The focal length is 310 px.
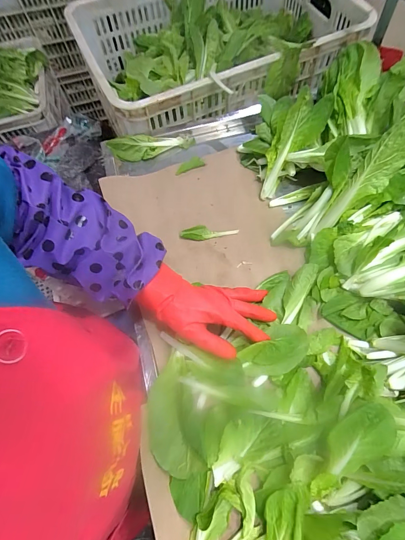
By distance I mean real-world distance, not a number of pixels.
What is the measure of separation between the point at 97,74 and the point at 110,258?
50.0 cm

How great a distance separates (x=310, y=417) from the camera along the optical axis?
1.221 feet

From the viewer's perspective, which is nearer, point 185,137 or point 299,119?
point 299,119

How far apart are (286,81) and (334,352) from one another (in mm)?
568

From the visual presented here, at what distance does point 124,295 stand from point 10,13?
44.16 inches

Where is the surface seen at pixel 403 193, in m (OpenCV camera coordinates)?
(0.302, -0.111, 0.454)

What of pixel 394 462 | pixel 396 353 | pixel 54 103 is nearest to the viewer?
pixel 394 462

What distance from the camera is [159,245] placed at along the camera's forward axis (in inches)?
15.53

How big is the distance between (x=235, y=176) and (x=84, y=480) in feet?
1.693

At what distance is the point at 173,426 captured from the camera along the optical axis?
373mm

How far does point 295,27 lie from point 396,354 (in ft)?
2.952

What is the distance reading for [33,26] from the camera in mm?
1043

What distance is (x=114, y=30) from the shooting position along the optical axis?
32.51 inches

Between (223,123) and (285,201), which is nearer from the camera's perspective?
(285,201)

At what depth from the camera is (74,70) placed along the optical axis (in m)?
1.190

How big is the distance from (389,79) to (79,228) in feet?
2.066

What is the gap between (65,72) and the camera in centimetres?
119.6

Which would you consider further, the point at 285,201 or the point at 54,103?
the point at 54,103

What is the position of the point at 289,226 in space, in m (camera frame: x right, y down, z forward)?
(0.150, -0.071, 0.521)

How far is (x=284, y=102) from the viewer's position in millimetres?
557

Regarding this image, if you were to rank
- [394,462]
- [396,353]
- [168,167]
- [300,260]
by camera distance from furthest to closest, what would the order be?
[168,167], [300,260], [396,353], [394,462]

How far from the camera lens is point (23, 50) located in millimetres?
1025

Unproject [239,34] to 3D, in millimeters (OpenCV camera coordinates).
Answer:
(90, -551, 759)
